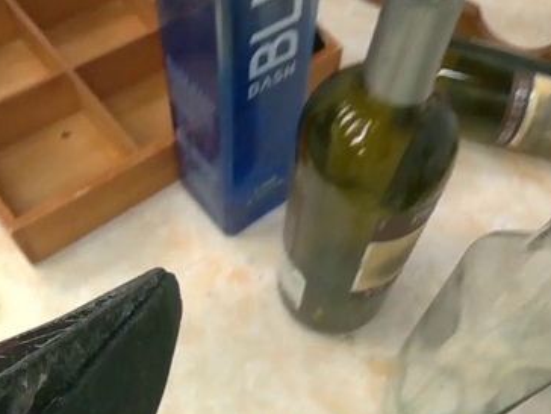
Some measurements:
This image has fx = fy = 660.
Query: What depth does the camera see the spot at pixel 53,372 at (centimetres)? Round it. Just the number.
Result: 10
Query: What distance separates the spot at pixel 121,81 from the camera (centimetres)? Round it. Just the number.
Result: 51
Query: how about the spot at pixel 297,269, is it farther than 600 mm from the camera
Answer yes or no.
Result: No
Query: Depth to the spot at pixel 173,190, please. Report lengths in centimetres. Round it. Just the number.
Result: 49
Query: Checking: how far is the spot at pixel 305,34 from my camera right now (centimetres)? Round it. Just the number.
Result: 33
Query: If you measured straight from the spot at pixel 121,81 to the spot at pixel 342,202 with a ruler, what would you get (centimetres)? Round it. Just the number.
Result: 28
